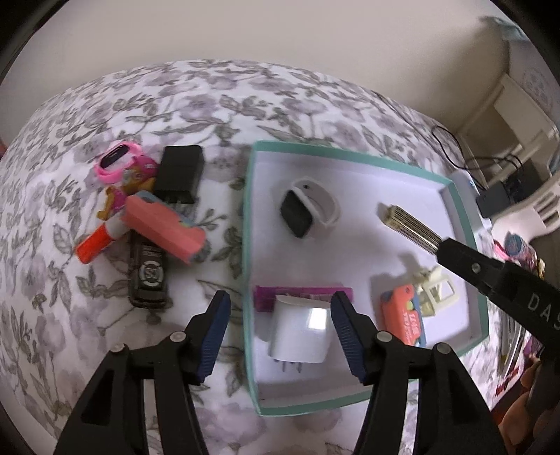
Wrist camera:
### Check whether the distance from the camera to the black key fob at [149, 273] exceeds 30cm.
Nope.

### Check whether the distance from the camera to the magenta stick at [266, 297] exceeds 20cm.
Nope.

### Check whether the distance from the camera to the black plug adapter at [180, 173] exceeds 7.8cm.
Yep.

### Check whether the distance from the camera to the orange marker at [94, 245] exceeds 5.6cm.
Yep.

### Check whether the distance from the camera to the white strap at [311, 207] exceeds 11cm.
Yep.

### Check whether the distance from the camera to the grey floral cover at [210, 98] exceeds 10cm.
Yep.

